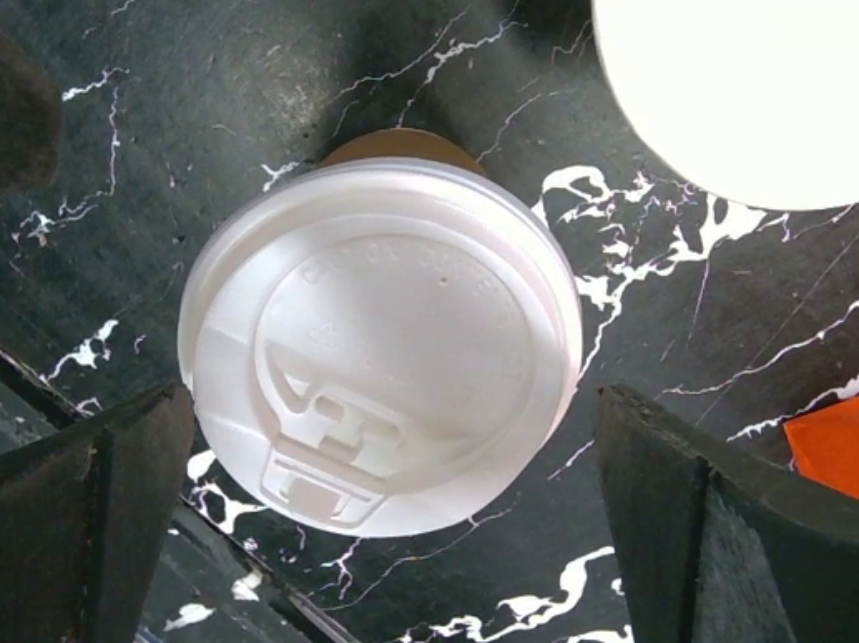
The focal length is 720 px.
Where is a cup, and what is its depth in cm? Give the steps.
Pixel: (381, 304)
Opposite edges: (238, 483), (520, 201)
Apparent size = √((520 - 238)² + (483 - 201)²) = 399 px
Physical size ≈ 8.7 cm
Depth = focal length · physical size / apparent size = 720 · 8.7 / 399 = 15.7 cm
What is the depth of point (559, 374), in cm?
15.5
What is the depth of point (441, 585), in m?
0.325
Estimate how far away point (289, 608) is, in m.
0.340
